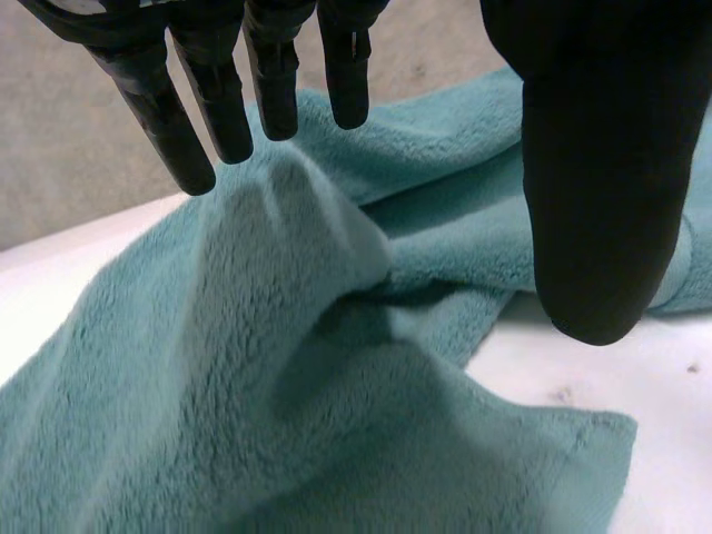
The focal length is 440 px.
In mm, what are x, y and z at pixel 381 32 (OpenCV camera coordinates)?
(40, -396, 722)

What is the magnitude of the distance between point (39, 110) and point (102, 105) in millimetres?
86

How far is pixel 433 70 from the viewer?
30.31 inches

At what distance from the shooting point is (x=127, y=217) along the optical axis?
0.667 metres

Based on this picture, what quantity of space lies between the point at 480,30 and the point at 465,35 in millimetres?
29

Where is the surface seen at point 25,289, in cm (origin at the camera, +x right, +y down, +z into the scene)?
(-36.6, 2.1, 47.7)

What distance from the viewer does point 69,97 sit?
0.641 meters

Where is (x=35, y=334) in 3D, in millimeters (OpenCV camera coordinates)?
(-271, 54, 364)

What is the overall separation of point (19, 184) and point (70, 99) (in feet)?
0.511

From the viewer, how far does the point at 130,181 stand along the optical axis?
0.708 m

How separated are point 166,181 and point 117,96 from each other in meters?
0.142

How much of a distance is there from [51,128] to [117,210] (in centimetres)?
14.7

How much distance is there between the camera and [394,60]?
2.446ft

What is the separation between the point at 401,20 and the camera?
72.2 centimetres

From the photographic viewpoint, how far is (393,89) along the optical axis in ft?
2.509

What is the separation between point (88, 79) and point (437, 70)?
56.1 cm

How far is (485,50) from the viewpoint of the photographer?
0.781m

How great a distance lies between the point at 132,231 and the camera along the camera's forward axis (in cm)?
58.4
